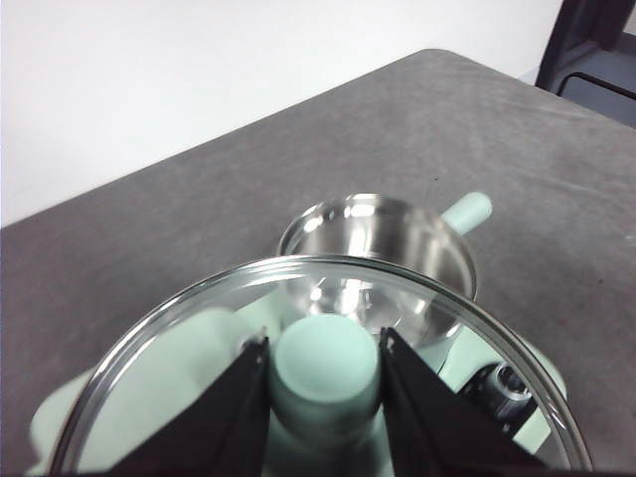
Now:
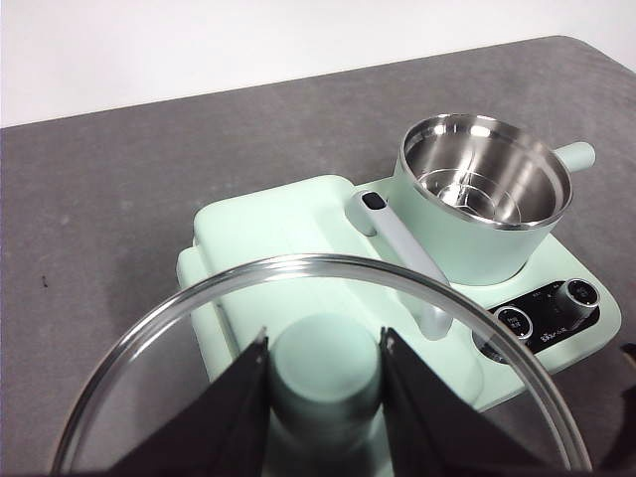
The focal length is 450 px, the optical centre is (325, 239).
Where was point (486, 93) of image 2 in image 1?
[368, 132]
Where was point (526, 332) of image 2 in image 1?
hidden
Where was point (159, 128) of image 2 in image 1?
out of view
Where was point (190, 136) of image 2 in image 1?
[35, 271]
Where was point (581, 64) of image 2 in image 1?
[453, 76]
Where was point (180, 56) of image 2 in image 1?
[1, 177]
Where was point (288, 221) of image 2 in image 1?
hidden
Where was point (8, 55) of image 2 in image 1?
out of view
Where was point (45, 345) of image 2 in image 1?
out of view
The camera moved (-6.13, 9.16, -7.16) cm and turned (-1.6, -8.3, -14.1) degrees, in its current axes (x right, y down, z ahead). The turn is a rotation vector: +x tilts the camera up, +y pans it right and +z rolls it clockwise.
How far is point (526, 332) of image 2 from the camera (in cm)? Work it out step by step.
In image 1: hidden, so can't triangulate
Depth ≈ 37.7 cm
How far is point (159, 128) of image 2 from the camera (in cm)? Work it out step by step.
In image 1: out of view, so can't triangulate
Depth ≈ 62.9 cm
